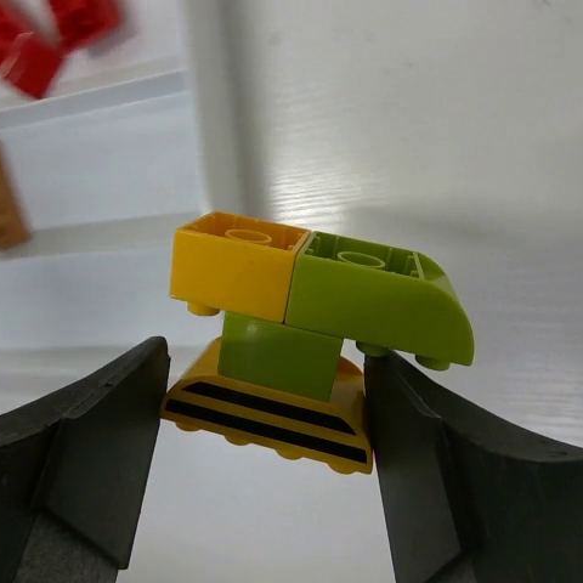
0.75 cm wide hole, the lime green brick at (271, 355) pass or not no
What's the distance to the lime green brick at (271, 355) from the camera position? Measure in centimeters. approximately 12.6 cm
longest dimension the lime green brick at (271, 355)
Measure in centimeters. approximately 3.1 cm
